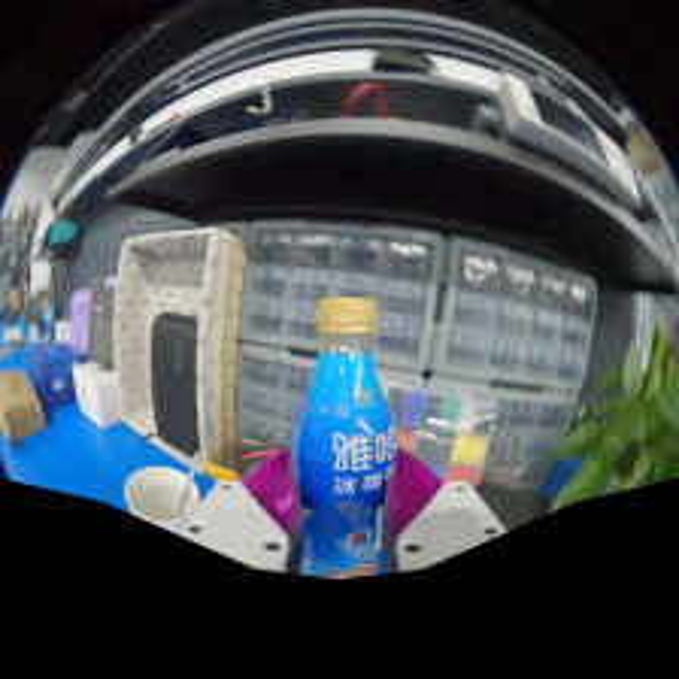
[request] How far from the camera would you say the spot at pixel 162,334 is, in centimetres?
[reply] 32.0
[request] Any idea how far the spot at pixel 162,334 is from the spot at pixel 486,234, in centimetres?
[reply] 56.6
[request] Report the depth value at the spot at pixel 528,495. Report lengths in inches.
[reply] 9.4
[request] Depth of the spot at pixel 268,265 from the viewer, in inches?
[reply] 14.8
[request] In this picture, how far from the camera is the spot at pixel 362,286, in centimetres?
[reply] 35.1
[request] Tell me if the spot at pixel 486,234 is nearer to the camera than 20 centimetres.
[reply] No.
